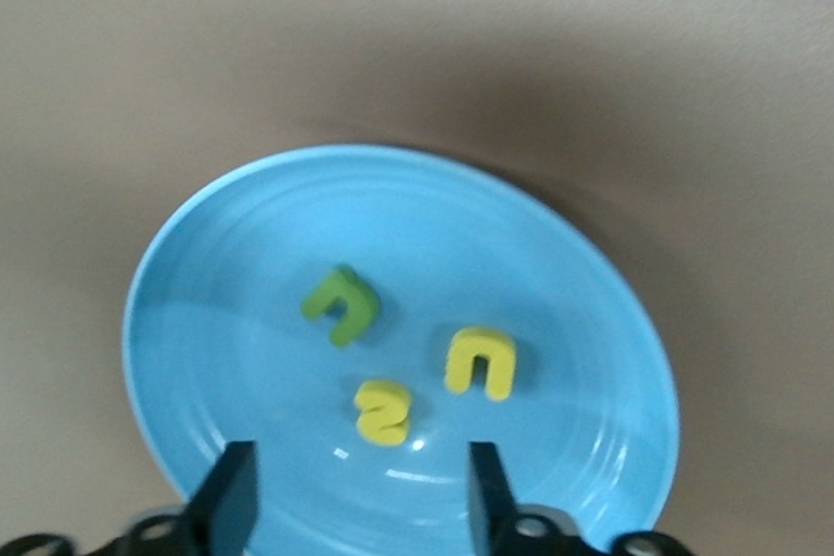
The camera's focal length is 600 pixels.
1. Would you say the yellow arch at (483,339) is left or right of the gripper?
Right.
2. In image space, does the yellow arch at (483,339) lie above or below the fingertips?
The yellow arch at (483,339) appears above the fingertips in the picture.
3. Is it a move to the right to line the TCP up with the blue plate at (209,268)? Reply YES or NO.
NO.
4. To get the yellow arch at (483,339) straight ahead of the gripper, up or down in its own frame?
Move up.
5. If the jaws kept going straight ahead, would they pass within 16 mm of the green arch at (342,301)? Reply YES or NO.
NO.
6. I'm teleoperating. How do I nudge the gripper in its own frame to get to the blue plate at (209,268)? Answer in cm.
Go 5.8 cm left, 4.9 cm up and 5.5 cm forward.
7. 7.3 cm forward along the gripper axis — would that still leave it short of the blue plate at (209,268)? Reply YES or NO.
NO.
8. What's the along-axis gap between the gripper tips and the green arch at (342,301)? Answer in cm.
5.3 cm.
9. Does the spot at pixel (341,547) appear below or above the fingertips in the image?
The spot at pixel (341,547) appears below the fingertips in the image.
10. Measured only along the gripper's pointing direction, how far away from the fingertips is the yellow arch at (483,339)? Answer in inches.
1.6 in ahead.
